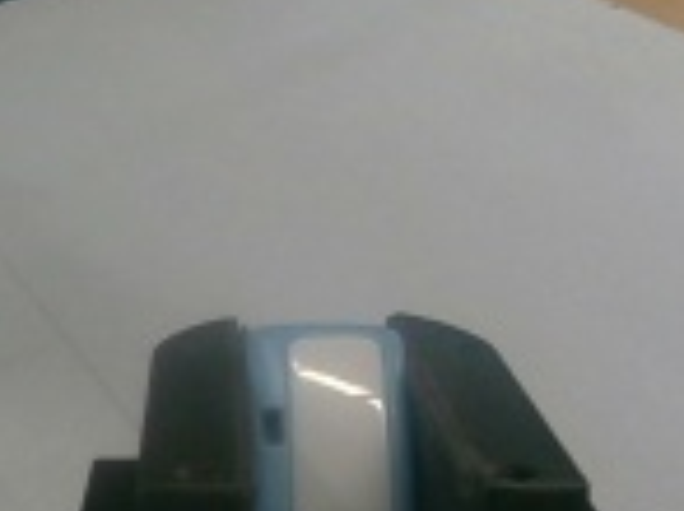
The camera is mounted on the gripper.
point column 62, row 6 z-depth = 19 inches
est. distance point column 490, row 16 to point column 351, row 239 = 7 inches
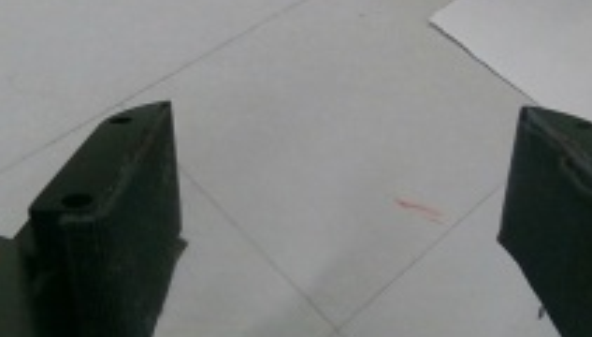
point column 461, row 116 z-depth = 7 inches
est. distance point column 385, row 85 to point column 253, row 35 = 2 inches
